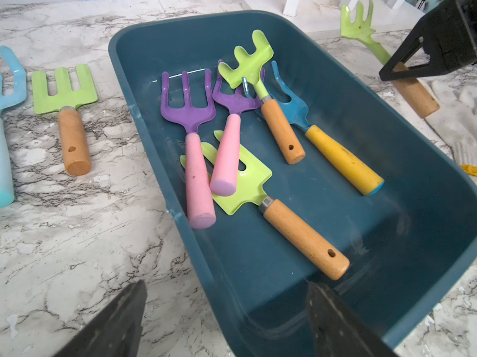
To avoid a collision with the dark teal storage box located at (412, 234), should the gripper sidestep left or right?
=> Left
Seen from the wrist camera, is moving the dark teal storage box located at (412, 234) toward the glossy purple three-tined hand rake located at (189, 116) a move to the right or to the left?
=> Left
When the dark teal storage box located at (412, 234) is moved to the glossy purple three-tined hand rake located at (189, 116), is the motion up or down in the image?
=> Up
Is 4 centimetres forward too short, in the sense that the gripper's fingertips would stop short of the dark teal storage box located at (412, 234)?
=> Yes
